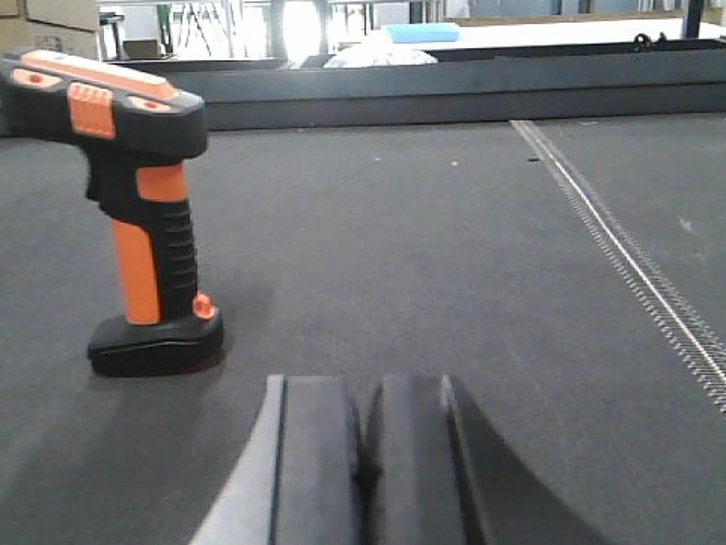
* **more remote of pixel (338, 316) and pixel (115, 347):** Pixel (338, 316)
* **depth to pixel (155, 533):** 307 mm
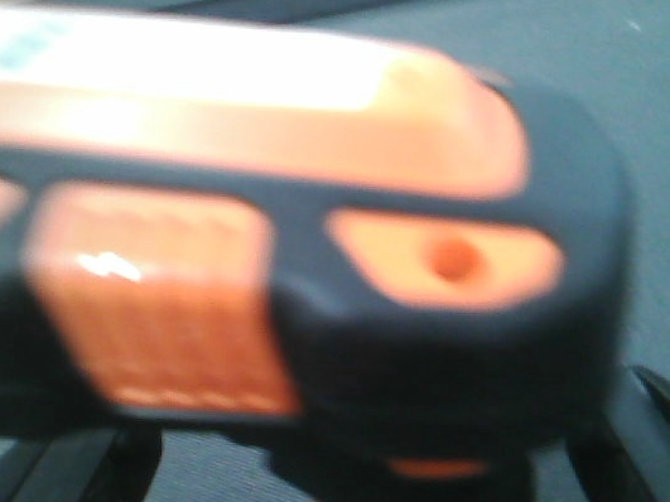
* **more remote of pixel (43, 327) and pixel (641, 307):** Pixel (641, 307)
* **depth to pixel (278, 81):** 61 mm
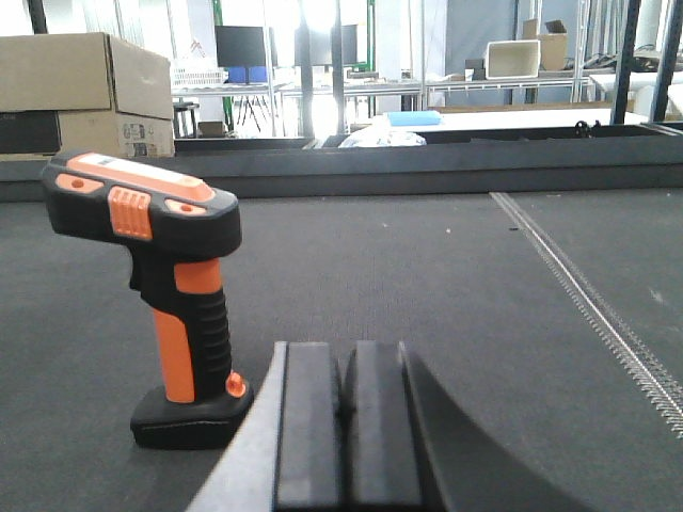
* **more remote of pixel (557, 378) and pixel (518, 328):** Pixel (518, 328)
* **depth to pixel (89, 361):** 442 mm
